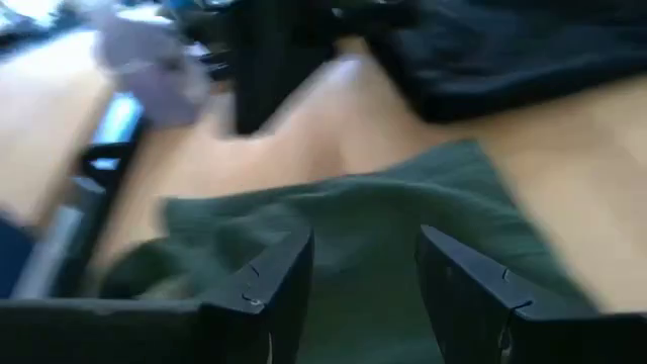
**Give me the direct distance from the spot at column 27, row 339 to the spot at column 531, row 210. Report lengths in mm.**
294 mm

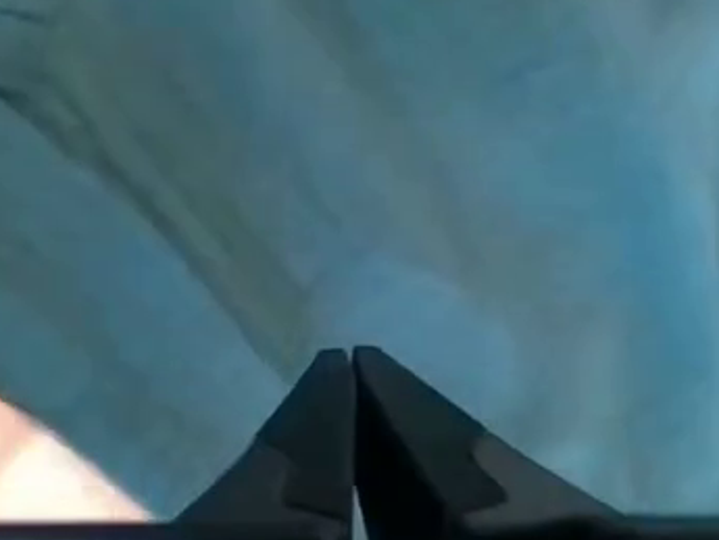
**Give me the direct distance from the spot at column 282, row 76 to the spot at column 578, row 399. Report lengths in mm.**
144 mm

